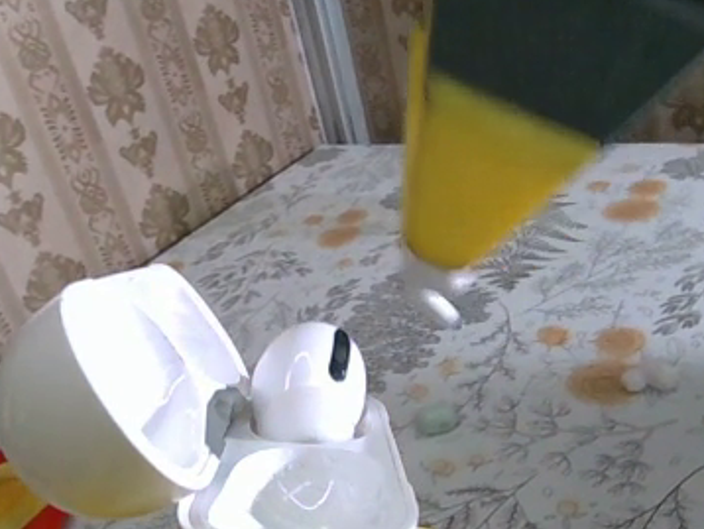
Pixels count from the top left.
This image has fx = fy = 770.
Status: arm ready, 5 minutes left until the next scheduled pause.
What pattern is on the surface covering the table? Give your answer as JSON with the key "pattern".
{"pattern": "grey leaves and plants with orange spots on a white background"}

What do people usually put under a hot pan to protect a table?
A trivet or heat mat

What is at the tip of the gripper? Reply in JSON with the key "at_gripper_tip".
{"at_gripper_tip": "a small, shiny white object, blurred"}

Looking at this photo, would you say the white charging case @ (301, 504) is nearer to the camera than the spot at pixel (537, 339)?
Yes

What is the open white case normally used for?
Storing and charging earbuds

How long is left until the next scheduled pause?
5 minutes

